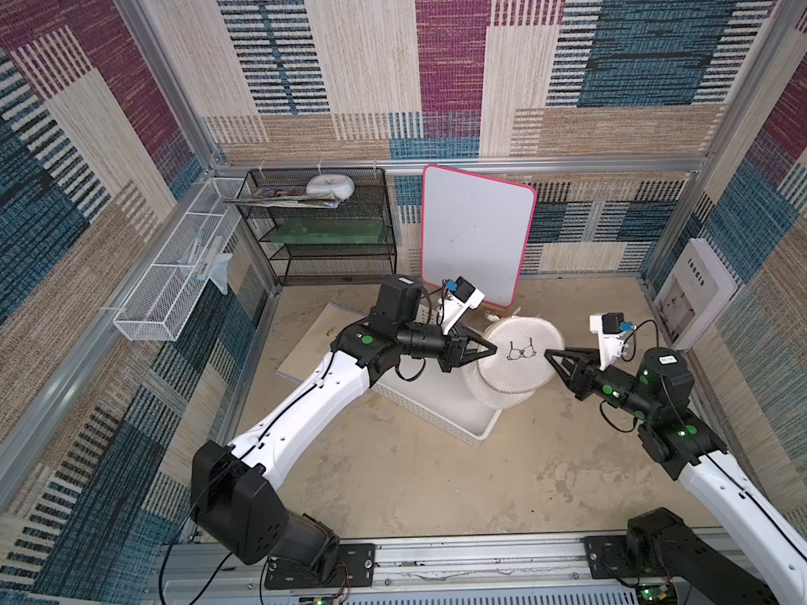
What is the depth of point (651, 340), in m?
1.080
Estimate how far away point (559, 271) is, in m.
1.268
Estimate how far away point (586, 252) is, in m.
1.212
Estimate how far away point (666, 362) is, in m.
0.558
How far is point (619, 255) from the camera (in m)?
1.216
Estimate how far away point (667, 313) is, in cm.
111.7
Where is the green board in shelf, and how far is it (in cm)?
(288, 231), 100.5 cm
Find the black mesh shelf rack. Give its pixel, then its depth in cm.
(317, 230), 99.8 cm
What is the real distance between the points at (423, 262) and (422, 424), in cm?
44.9
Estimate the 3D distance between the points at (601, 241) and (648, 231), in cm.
13.2
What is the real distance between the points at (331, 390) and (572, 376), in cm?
39.6
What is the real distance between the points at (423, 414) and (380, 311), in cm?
40.5
